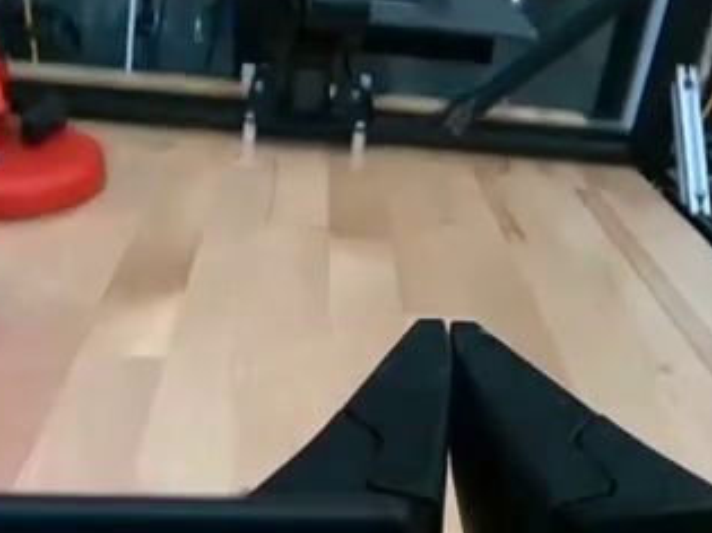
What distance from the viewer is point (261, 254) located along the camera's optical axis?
1.726ft

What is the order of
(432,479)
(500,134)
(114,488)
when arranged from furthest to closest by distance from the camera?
1. (500,134)
2. (114,488)
3. (432,479)

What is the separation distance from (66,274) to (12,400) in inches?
4.80

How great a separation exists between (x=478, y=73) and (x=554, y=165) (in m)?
0.377

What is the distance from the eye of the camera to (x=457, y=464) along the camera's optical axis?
0.092 metres

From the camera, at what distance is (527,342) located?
466mm

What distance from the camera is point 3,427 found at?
355 millimetres

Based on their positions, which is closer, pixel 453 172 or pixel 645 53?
pixel 453 172

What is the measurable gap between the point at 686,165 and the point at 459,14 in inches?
19.38

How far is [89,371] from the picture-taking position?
39.7 cm

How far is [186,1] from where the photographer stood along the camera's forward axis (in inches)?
41.28

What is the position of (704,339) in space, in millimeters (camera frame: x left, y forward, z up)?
(-235, 489, -49)

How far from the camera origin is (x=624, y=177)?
752 millimetres

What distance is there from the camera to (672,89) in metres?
0.727

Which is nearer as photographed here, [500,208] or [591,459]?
[591,459]

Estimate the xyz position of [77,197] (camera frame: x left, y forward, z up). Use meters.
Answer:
(0.212, 0.560, 0.053)

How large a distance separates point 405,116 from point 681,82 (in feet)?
0.921

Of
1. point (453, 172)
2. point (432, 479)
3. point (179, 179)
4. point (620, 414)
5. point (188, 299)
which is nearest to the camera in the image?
point (432, 479)

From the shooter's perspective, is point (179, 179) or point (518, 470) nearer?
point (518, 470)

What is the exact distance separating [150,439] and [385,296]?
0.191m

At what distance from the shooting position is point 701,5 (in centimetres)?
69.7

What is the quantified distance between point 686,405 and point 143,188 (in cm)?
43.0

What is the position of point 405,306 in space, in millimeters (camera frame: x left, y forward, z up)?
(-33, 489, -26)
